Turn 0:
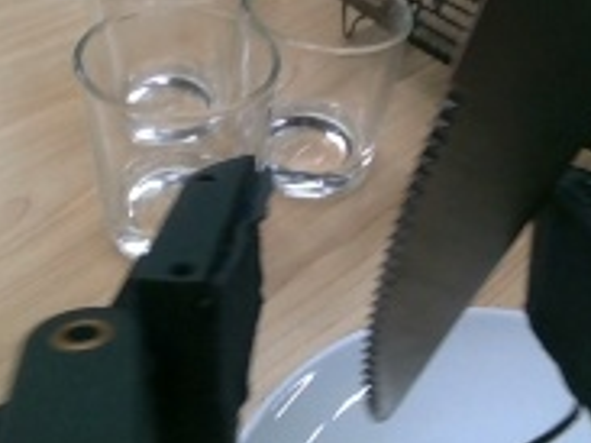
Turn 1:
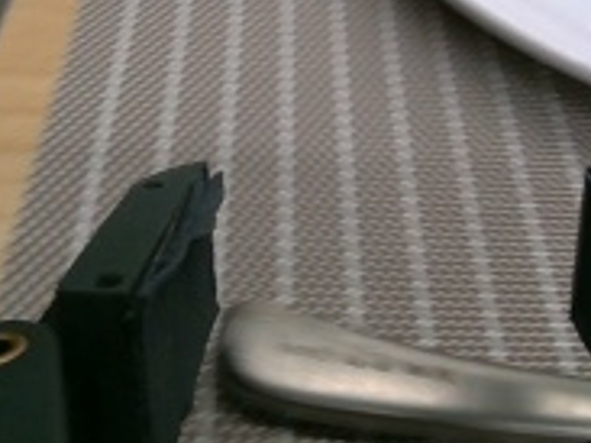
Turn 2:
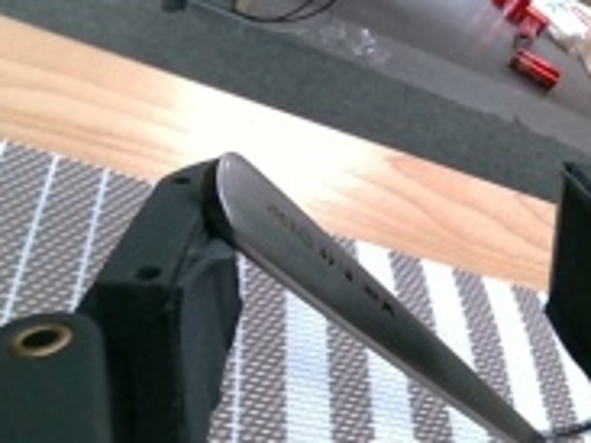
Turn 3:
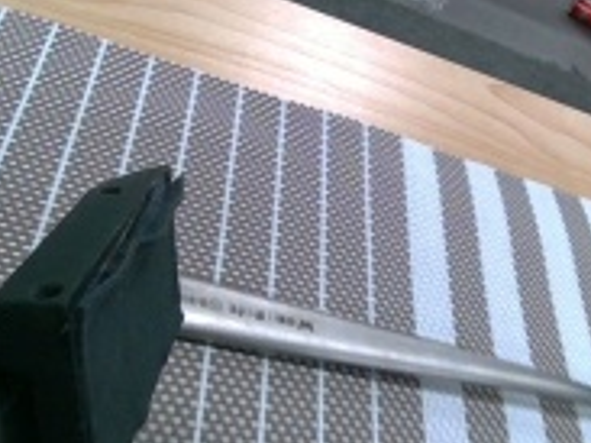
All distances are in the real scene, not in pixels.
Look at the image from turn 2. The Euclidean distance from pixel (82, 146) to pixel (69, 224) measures 27 mm.
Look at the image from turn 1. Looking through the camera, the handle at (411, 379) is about 116 mm away.
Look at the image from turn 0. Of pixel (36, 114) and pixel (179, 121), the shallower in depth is pixel (179, 121).
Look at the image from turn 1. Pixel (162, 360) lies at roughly 74 mm from the camera.
